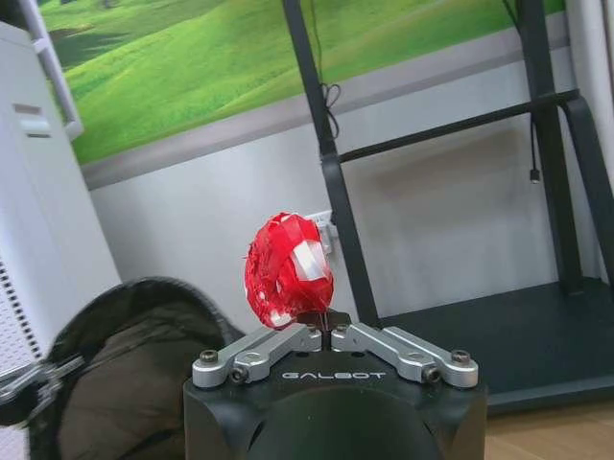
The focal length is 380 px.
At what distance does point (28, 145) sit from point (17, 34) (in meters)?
0.28

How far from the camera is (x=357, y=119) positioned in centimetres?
106.0

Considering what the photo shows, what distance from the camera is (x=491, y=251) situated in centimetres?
107.8

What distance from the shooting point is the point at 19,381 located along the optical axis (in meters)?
0.36

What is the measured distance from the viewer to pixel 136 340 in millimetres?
457

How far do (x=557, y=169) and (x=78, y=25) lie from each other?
1389mm

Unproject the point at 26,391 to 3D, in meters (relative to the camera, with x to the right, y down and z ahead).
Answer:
(-0.266, 0.152, 0.358)

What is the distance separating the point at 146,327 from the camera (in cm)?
46.3

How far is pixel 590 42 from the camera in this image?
32.41 inches

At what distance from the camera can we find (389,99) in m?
1.03

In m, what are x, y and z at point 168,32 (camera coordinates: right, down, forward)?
(-0.391, -0.586, 1.079)

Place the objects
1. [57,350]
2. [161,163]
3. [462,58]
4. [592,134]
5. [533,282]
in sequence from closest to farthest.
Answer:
1. [57,350]
2. [592,134]
3. [462,58]
4. [533,282]
5. [161,163]

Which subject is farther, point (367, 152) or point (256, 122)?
point (256, 122)

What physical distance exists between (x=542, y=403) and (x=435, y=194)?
0.58 meters

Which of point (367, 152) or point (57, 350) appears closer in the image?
point (57, 350)

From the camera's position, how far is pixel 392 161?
41.85 inches

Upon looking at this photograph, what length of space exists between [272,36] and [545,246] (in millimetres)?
967

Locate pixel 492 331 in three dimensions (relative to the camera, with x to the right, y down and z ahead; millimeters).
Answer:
(460, 237, 907)

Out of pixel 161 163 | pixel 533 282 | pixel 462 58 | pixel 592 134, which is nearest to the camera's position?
pixel 592 134

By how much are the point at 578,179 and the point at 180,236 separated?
1140 millimetres

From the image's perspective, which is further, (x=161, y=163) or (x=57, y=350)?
(x=161, y=163)

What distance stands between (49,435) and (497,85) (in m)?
1.16

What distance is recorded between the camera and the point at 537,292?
1.02 metres
